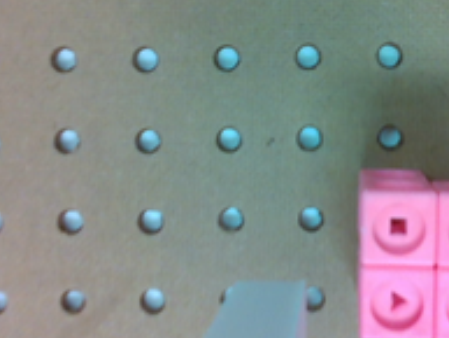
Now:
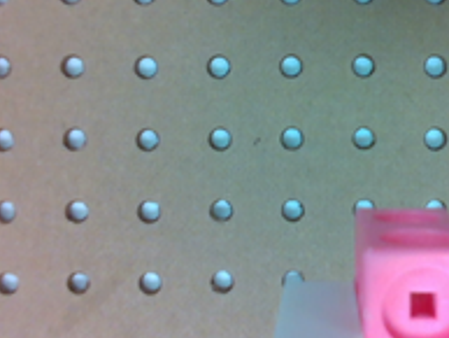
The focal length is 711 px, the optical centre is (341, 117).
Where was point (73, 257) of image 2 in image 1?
[67, 273]
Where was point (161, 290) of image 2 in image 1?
[165, 309]
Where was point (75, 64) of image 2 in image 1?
[67, 56]
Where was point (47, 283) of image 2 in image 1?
[39, 301]
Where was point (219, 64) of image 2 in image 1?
[228, 55]
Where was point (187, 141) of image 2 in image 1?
[192, 141]
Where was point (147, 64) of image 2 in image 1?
[147, 56]
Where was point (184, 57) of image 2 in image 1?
[188, 47]
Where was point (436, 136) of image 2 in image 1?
out of view
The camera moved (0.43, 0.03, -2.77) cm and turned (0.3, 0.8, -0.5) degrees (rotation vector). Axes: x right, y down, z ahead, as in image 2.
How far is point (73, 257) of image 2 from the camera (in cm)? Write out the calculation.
In image 1: (67, 273)
Lens distortion: small
Corrected for the turn = (67, 273) rotated by (-0.3, -0.8, 0.5) degrees = (54, 275)
Shift in x = 54 - 73 = -19 px
Pixels from centre = 54 - 341 = -287 px
Depth = (focal length · move right - pixels from centre · move ahead) / shift = (711 · 0.43 - (-287) · (-2.77)) / (-19) = (305.73 - 794.99) / (-19) = -489.26 / (-19) = 25.8 cm
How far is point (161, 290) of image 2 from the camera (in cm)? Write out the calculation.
In image 1: (165, 309)
Lens distortion: small
Corrected for the turn = (165, 309) rotated by (-0.3, -0.8, 0.5) degrees = (152, 312)
Shift in y = 312 - 290 = 22 px
Pixels from centre = 312 - 117 = 195 px
Depth = (focal length · move down - pixels from centre · move ahead) / shift = (711 · 0.03 - 195 · (-2.77)) / 22 = (21.33 - (-540.15)) / 22 = 561.48 / 22 = 25.5 cm
